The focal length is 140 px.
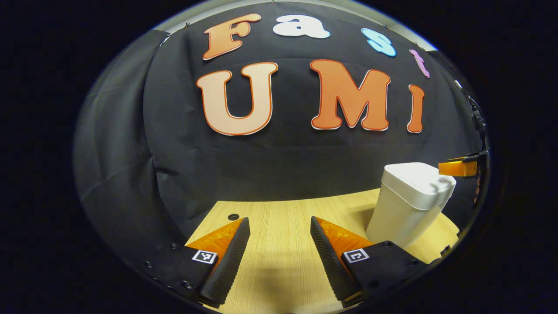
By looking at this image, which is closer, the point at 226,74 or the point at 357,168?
the point at 226,74

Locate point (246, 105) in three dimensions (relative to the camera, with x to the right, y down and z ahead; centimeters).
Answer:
(-11.3, -21.5, 46.0)

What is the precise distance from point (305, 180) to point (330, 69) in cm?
51.5

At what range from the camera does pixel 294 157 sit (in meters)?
0.538

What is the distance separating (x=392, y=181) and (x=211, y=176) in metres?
0.655

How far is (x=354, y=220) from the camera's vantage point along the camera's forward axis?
0.443 meters

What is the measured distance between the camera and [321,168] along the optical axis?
1.831 feet

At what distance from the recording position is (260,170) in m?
0.558

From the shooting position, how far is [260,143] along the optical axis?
514 millimetres

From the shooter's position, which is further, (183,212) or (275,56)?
(183,212)

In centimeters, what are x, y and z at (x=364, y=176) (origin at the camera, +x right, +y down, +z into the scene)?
(40.4, 9.5, 56.6)

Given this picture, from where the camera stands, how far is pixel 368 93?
1.338 feet

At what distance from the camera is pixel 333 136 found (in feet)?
1.637

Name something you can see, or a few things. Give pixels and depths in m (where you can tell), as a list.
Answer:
- bare wooden desktop (284,218): 0.519 m
- garbage bin (405,209)

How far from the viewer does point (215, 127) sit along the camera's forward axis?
1.582ft

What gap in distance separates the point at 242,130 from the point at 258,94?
159 mm

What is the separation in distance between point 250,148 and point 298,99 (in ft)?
0.894
